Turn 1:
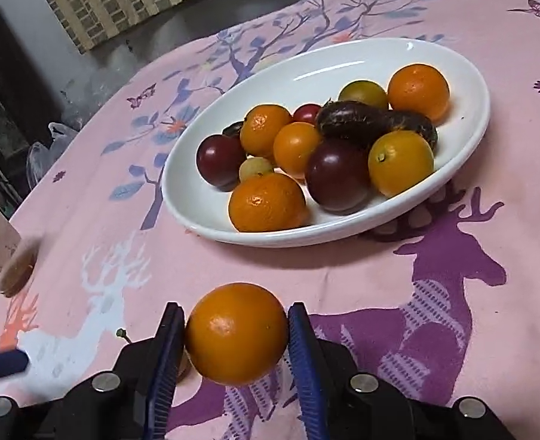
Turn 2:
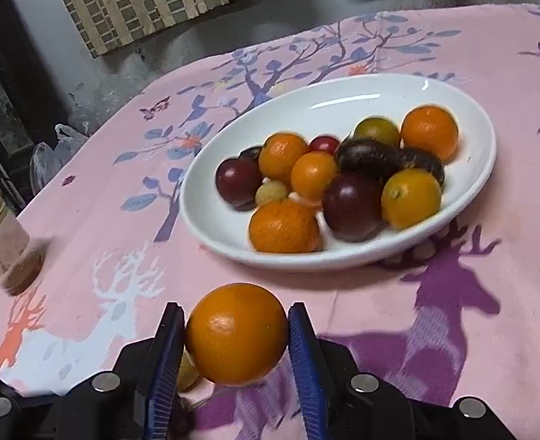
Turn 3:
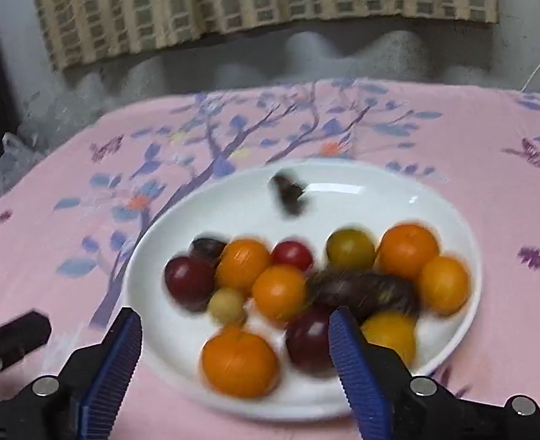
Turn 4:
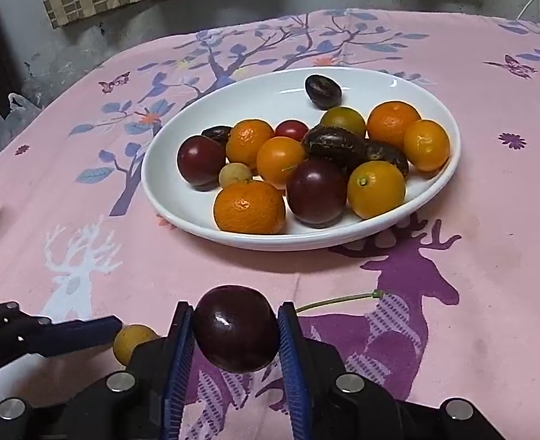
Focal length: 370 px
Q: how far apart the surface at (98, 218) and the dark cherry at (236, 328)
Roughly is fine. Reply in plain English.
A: A string stretched from the surface at (98, 218) to the dark cherry at (236, 328) would measure 24 cm.
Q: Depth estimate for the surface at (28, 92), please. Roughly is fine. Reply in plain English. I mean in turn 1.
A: Looking through the camera, the surface at (28, 92) is about 131 cm away.
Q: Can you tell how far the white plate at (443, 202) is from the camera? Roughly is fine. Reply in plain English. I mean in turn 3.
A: Along the camera's viewing axis, the white plate at (443, 202) is 27 cm out.
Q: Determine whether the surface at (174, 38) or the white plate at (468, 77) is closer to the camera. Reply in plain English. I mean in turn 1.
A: Between the surface at (174, 38) and the white plate at (468, 77), the lens is nearest to the white plate at (468, 77).
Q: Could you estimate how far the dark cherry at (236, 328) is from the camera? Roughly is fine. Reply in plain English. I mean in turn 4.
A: The distance from the camera to the dark cherry at (236, 328) is 11 cm.
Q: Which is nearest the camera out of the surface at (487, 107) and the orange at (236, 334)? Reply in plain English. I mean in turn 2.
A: The surface at (487, 107) and the orange at (236, 334) differ in depth, and the closer of them is the orange at (236, 334).
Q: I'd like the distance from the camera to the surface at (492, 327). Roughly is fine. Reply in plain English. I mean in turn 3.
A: The surface at (492, 327) sits 21 cm from the camera.
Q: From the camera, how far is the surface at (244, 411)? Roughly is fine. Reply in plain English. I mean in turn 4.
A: Along the camera's viewing axis, the surface at (244, 411) is 17 cm out.
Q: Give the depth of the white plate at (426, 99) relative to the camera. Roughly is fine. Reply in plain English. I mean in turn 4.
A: The white plate at (426, 99) is at a depth of 29 cm.
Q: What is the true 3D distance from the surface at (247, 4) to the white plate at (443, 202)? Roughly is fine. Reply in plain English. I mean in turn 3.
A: Straight-line distance, the surface at (247, 4) to the white plate at (443, 202): 77 cm.
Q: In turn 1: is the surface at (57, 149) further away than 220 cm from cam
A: No
